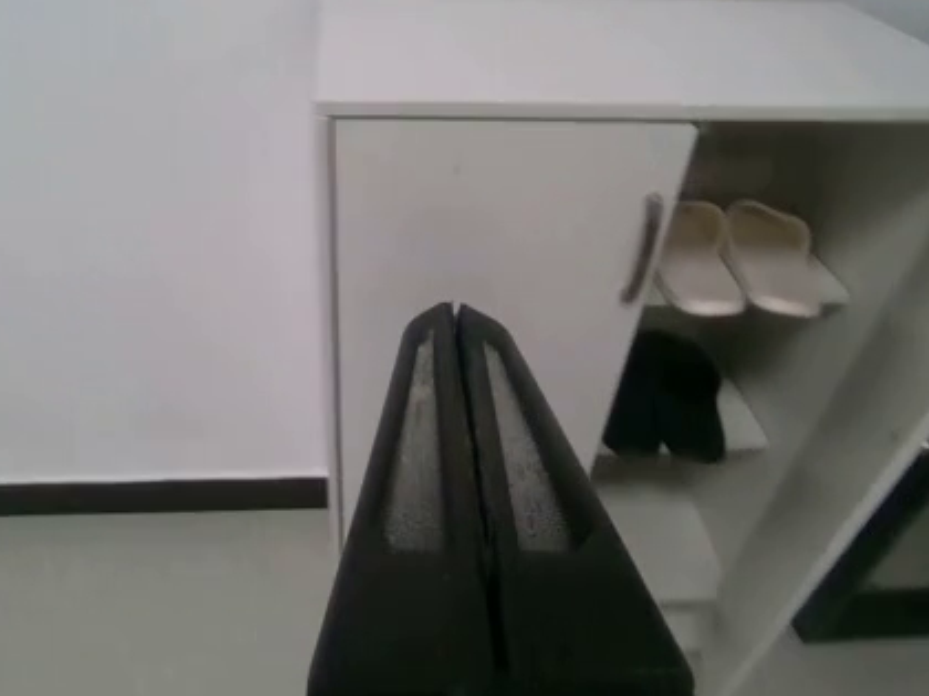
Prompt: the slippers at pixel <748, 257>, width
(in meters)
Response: 0.078 m

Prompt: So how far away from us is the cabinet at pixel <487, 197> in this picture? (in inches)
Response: The depth is 18.9 in.

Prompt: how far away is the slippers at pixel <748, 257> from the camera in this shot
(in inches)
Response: 26.3 in.

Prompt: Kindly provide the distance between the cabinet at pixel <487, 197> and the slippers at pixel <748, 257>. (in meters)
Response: I'd say 0.324 m.

